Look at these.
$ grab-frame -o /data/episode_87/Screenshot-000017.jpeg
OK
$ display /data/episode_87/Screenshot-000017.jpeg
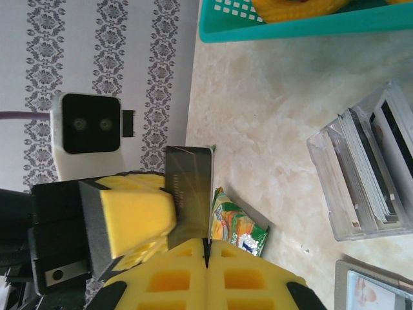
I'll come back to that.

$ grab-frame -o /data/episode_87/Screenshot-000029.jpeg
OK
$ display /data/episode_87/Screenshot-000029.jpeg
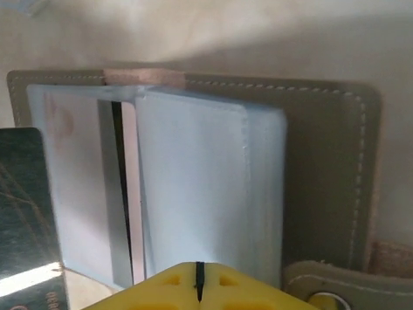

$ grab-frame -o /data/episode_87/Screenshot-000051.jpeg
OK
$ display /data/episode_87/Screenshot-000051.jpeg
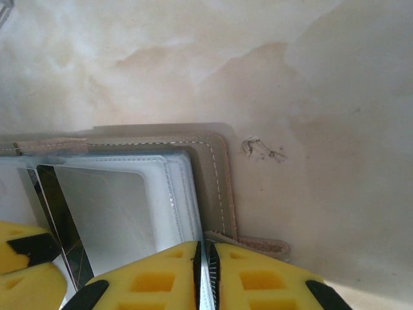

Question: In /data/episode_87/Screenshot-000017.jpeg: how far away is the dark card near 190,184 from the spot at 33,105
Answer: 620 millimetres

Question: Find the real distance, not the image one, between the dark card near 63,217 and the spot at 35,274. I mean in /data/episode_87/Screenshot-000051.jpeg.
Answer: 35 millimetres

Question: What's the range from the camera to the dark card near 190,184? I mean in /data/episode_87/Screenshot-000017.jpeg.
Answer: 115 millimetres

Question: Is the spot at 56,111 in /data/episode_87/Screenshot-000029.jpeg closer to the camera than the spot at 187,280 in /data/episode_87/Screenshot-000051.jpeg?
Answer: no

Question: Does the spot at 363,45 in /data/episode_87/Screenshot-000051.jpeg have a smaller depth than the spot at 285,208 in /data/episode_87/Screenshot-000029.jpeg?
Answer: yes

